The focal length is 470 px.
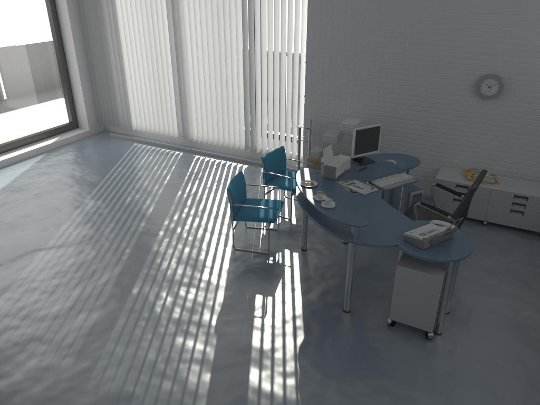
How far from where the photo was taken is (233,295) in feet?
14.1

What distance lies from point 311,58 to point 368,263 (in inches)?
115

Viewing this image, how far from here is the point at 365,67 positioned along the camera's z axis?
5866 mm

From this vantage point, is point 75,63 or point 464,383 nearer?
point 464,383

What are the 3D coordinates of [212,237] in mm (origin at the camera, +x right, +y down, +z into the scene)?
(-647, 393, 5239)

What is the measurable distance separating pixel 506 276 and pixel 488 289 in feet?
1.12

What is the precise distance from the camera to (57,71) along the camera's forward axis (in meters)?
8.03

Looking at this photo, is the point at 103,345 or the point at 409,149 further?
the point at 409,149

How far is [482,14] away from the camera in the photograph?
199 inches

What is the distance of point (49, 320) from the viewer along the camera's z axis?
3997mm

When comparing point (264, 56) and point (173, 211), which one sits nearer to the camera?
point (173, 211)

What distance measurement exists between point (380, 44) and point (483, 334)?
3.54 m

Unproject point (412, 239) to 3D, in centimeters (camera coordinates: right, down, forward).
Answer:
(111, 29, 364)

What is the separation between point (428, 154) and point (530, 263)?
1816mm

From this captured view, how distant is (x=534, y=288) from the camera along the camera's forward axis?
4.38m

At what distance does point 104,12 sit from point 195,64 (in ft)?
6.03

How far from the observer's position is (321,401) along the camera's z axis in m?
3.24

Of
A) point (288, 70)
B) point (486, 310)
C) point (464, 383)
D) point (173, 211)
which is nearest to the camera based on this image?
point (464, 383)

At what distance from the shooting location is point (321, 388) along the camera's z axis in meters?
3.33

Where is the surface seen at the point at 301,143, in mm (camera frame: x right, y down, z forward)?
(461, -864, 6872)

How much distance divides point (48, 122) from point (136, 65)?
1872mm

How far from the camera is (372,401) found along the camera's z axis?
3236 millimetres

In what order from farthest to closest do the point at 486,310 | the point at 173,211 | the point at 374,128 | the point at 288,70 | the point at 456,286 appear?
the point at 288,70
the point at 173,211
the point at 374,128
the point at 456,286
the point at 486,310
